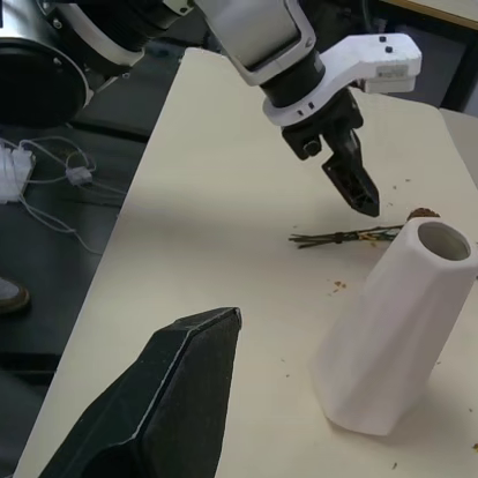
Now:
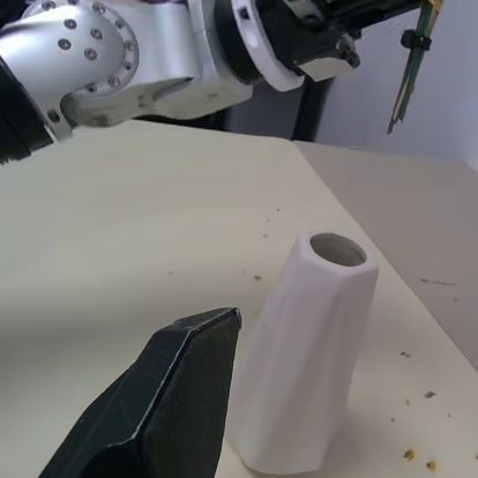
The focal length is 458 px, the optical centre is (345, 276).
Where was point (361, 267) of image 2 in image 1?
[462, 262]
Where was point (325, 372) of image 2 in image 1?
[407, 351]
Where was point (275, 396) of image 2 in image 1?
[359, 361]
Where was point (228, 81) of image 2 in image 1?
moved
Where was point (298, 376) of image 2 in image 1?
[382, 349]
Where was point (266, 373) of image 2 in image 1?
[355, 339]
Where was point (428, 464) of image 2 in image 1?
out of view
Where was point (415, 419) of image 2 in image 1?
out of view
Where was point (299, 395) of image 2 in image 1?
[380, 366]
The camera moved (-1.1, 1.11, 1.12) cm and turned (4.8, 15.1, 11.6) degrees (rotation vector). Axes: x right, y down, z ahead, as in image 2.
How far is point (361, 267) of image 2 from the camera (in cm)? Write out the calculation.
Same point in image 1: (462, 262)
Lens distortion: small
Corrected for the turn = (462, 262) rotated by (-4.8, -15.1, -11.6) degrees = (338, 290)
Shift in x = 338 - 361 = -23 px
Pixels from centre = 338 - 345 = -7 px
Depth = (focal length * move right - pixels from centre * move ahead) / shift = (458 * (-1.1) - (-7) * 1.12) / (-23) = (-503.8 - (-7.84)) / (-23) = -495.96 / (-23) = 21.6 cm
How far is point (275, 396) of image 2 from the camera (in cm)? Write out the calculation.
Same point in image 1: (359, 361)
Lens distortion: small
Corrected for the turn = (359, 361) rotated by (-4.8, -15.1, -11.6) degrees = (258, 412)
Shift in x = 258 - 275 = -17 px
Pixels from centre = 258 - 345 = -87 px
Depth = (focal length * move right - pixels from centre * move ahead) / shift = (458 * (-1.1) - (-87) * 1.12) / (-17) = (-503.8 - (-97.44)) / (-17) = -406.36 / (-17) = 23.9 cm
